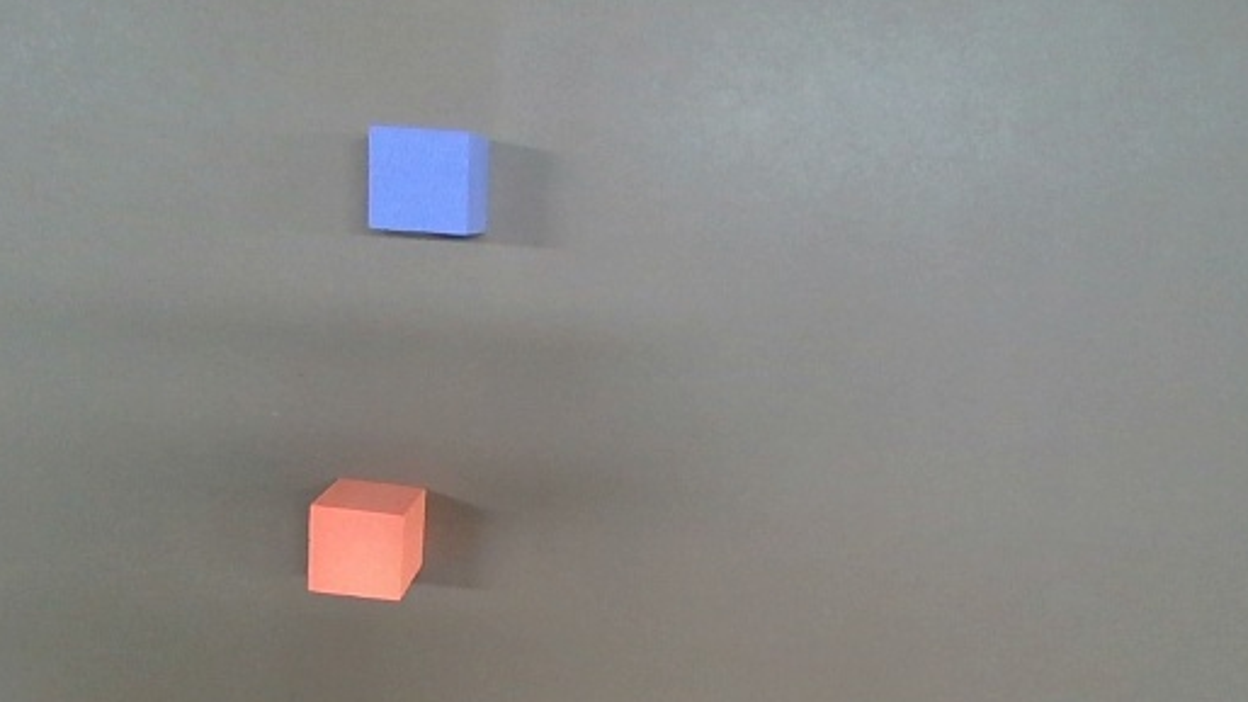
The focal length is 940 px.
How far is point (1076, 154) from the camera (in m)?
0.598
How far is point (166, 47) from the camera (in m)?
0.598
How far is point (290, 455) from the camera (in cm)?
66.3
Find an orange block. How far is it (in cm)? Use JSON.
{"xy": [365, 523], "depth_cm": 61.0}
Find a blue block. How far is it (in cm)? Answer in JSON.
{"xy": [423, 171], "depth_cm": 55.5}
